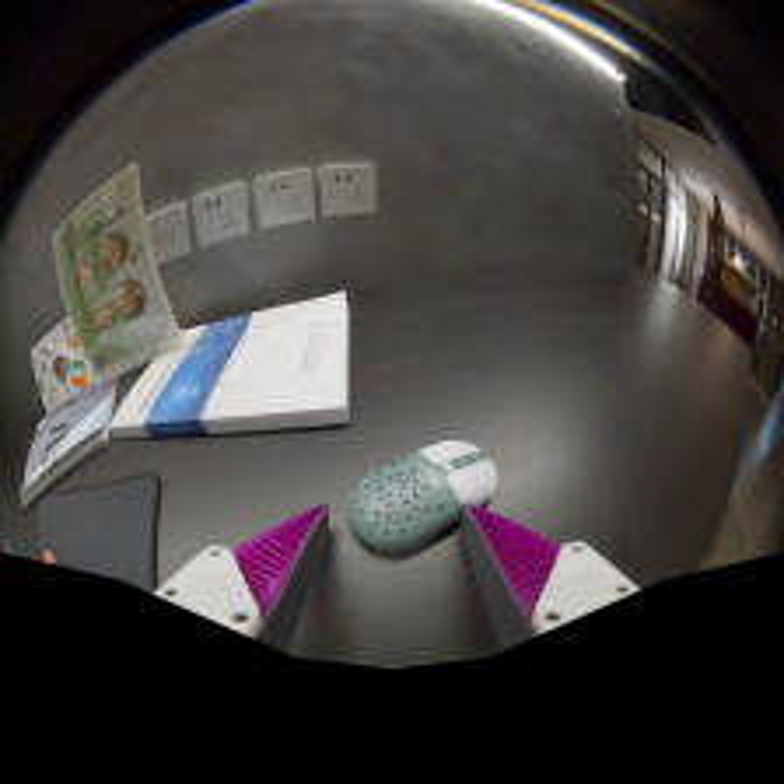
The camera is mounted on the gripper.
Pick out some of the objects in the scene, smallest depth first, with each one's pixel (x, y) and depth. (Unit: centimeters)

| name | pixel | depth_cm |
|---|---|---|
| green and white computer mouse | [418, 498] | 17.5 |
| white and blue book | [285, 365] | 30.8 |
| white wall power socket | [166, 229] | 31.8 |
| white wall power socket | [218, 215] | 34.8 |
| white wall power socket | [281, 197] | 37.2 |
| white wall power socket | [348, 190] | 40.1 |

